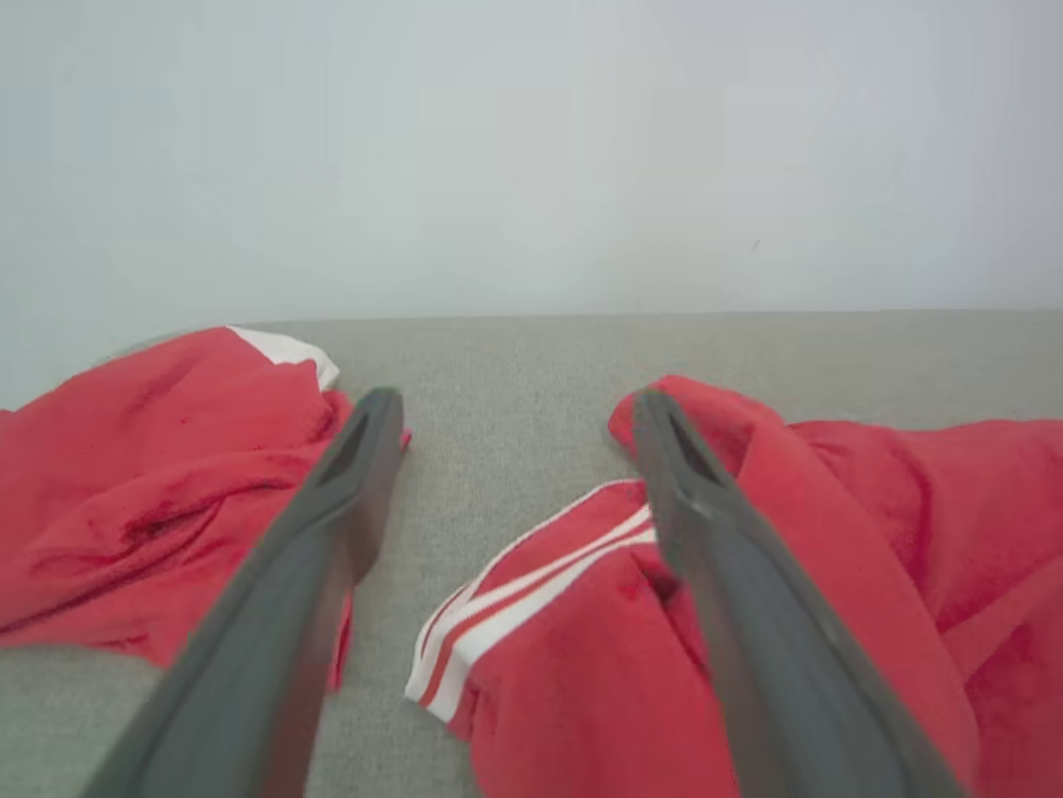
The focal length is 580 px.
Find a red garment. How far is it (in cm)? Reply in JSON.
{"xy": [91, 519], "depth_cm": 21.0}
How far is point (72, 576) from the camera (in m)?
0.204
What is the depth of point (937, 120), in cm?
55.4
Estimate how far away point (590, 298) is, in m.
0.632
